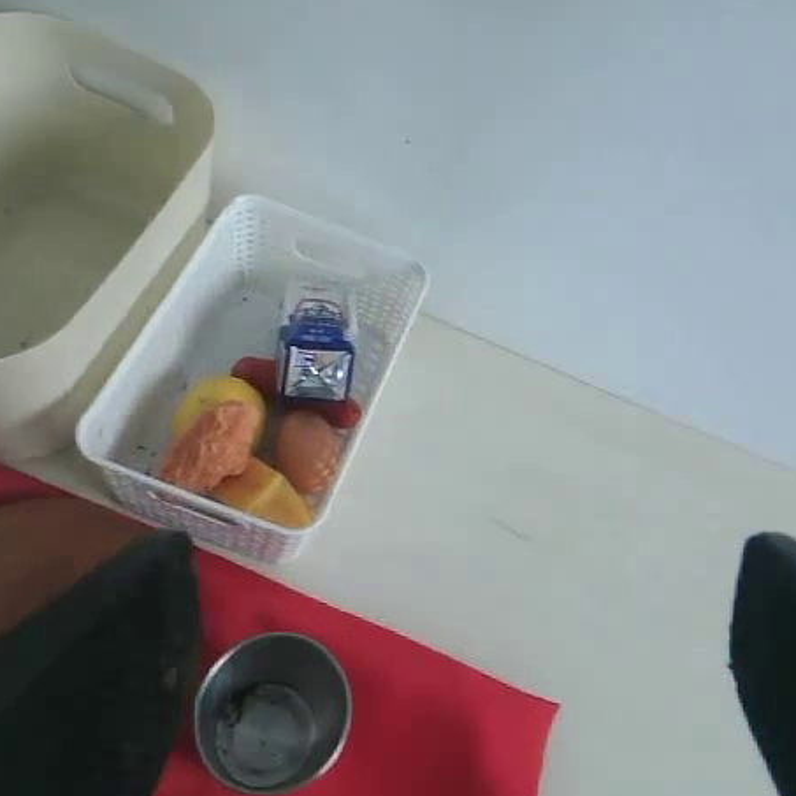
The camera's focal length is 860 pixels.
side shift to align with the red cloth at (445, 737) (centimetres; positive means right) = -0.9
gripper approach distance the red cloth (centimetres) = 29.3
wrist frame vert delta from the gripper's centerline to the red cloth (centimetres; count up as positive) = -31.1
